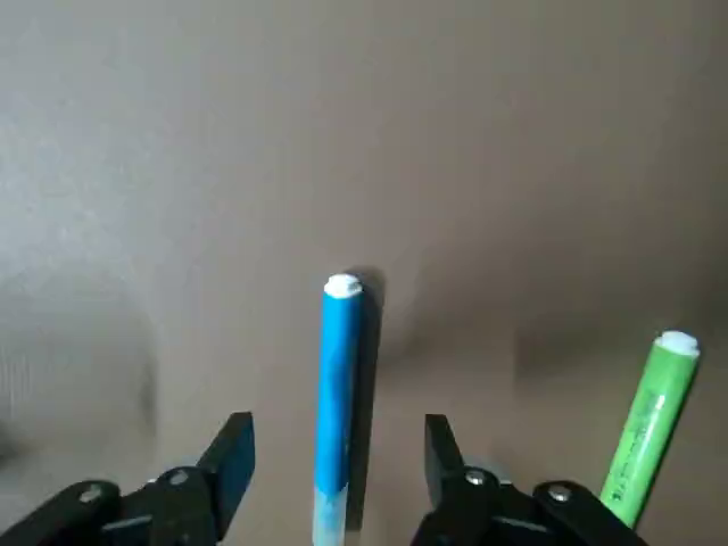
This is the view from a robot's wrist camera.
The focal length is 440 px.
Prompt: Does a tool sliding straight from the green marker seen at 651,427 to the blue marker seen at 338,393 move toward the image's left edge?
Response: Yes.

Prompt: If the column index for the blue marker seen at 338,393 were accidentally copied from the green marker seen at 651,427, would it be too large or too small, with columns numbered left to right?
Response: Too large.

